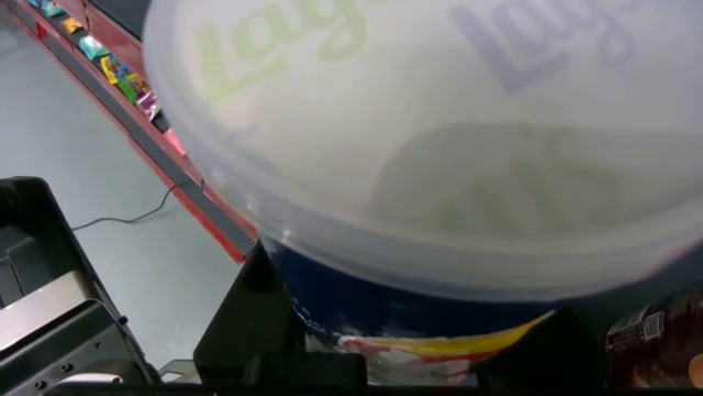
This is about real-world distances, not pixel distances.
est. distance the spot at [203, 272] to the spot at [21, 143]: 115 cm
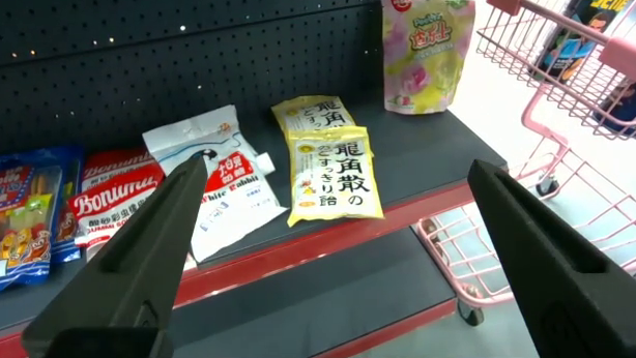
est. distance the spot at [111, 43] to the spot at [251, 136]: 24 cm
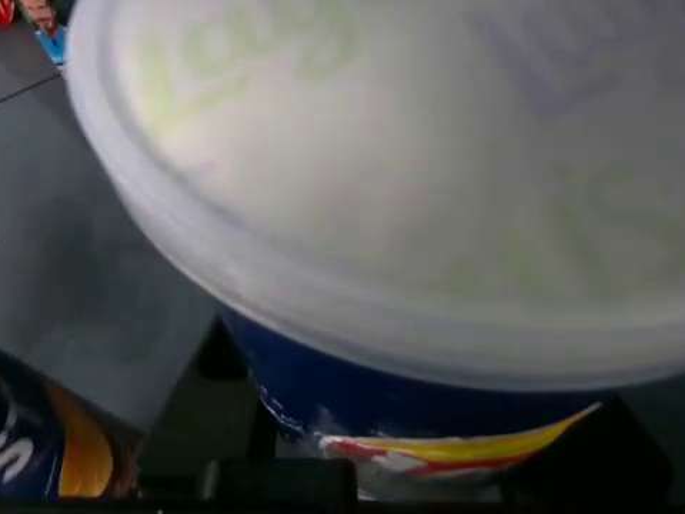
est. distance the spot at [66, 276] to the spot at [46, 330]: 4 cm
